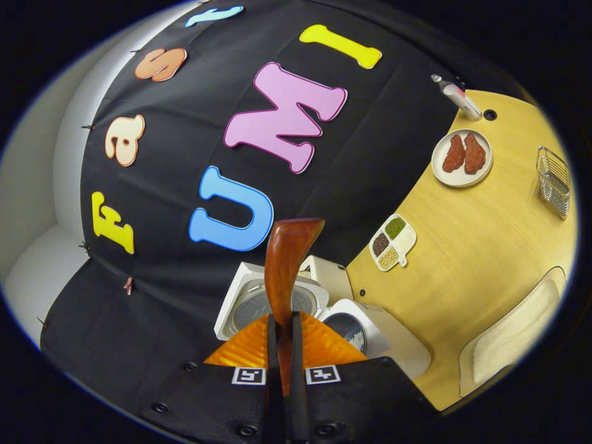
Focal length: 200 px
Where along the depth axis is the spot at pixel [179, 182], counting from the camera? Roughly is fine.
The depth is 63 centimetres.
Where along the depth axis is the spot at pixel [364, 237], counting from the camera? Roughly is fine.
The depth is 76 centimetres.
Where along the depth axis is the spot at pixel [317, 347], counting from the camera? Roughly is fine.
The depth is 8 centimetres.
Where along the depth axis is the spot at pixel [378, 339], counting from the camera? Roughly is fine.
The depth is 26 centimetres.
Where along the depth axis is the spot at pixel [377, 177], counting from the camera? Roughly is fine.
The depth is 65 centimetres.
Where along the depth axis is the spot at pixel [283, 98], counting from the camera? Roughly is fine.
The depth is 52 centimetres.
Please tell me the depth of the spot at pixel [315, 309] as seen from the camera. Roughly is fine.
Roughly 43 centimetres from the viewpoint.
